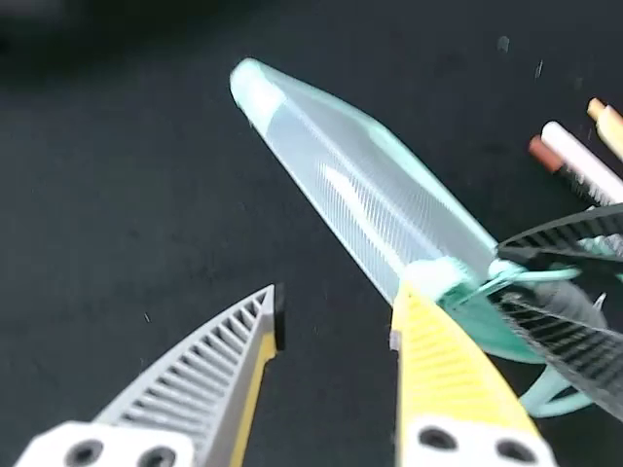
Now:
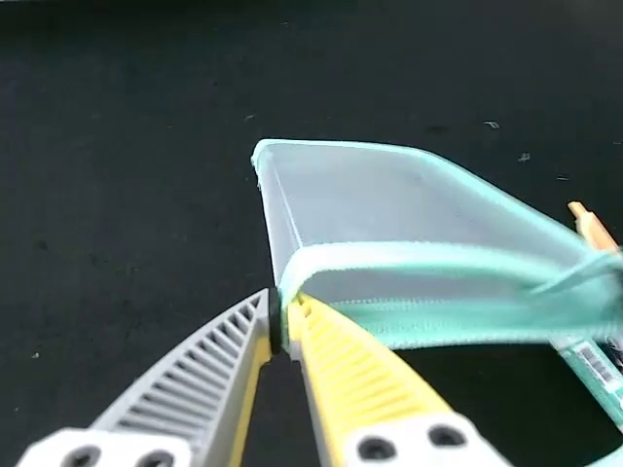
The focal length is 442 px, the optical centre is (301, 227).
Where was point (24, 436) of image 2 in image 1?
hidden
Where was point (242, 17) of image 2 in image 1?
[229, 39]
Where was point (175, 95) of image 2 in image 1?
[190, 121]
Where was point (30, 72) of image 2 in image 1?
[72, 133]
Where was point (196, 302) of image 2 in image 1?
[244, 280]
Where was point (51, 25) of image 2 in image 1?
[77, 90]
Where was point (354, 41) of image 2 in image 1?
[329, 33]
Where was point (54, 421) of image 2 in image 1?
hidden
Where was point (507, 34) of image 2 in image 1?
out of view
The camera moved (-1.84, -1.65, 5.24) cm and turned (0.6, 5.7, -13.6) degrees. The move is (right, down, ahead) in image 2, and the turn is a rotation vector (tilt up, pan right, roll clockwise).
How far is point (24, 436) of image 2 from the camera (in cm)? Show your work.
Same point in image 1: hidden, so can't triangulate
Depth ~ 23.0 cm
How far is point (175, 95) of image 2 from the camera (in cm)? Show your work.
Same point in image 1: (190, 121)
Lens distortion: small
With the camera's turn undone = (190, 121) rotated by (-0.6, -5.7, 13.6) degrees = (171, 94)
Disparity in x = 171 - 175 = -4 px, too small to triangulate
Depth ~ 33.8 cm
